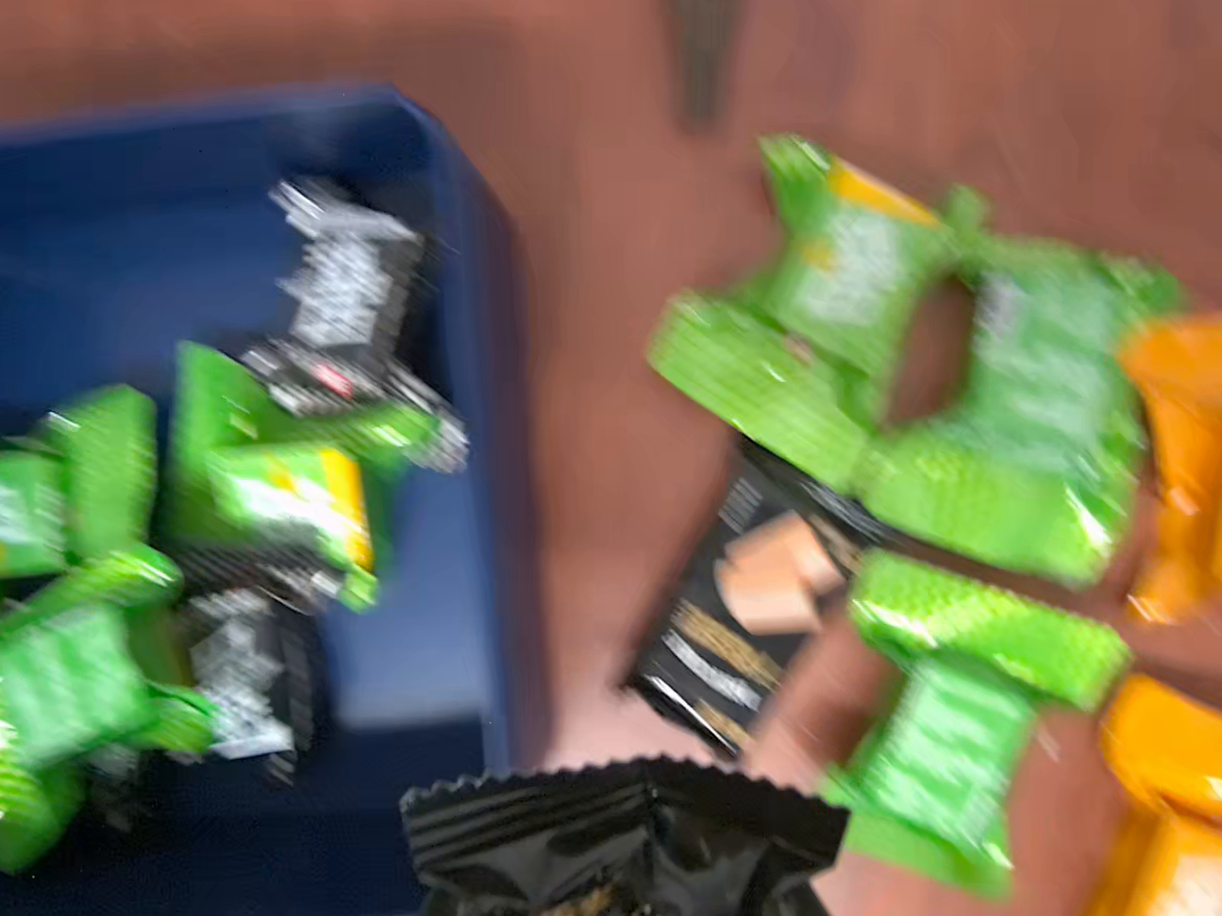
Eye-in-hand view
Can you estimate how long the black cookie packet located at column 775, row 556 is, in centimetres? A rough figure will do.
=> That's around 8 centimetres.
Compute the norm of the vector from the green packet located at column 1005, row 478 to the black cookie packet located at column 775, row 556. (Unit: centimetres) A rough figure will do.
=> I'd say 7 centimetres.
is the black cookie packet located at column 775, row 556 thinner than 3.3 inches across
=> Yep
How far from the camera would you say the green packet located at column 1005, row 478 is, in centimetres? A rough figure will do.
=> 20 centimetres.
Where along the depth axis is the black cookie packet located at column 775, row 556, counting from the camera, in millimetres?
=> I'd say 202 millimetres.
